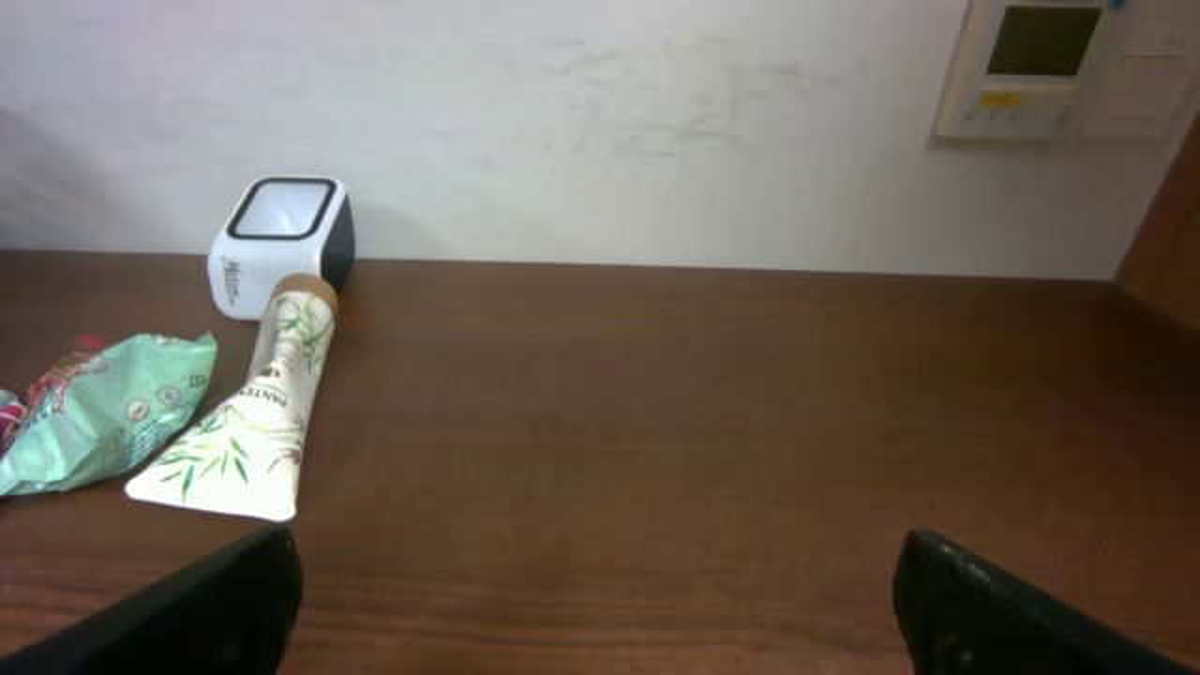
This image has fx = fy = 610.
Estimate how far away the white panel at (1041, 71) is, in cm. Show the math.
Actual span ~ 13.4 cm
Edges: (949, 71), (1101, 71)
Span in the image = 1101 - 949 = 152 px
Depth = focal length * actual span / span in the image = 610 * 13.4 / 152 = 53.8 cm
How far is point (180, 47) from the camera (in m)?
0.531
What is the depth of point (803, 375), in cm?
46.1
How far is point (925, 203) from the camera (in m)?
0.602
